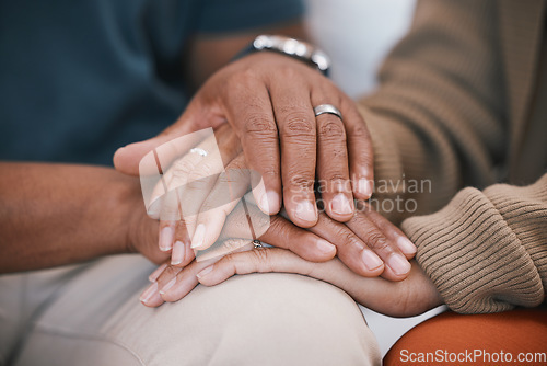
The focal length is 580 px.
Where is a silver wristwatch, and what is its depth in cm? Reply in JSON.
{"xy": [291, 50], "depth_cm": 37.8}
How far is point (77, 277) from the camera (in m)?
0.37
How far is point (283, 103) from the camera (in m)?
0.32
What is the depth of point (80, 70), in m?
0.42
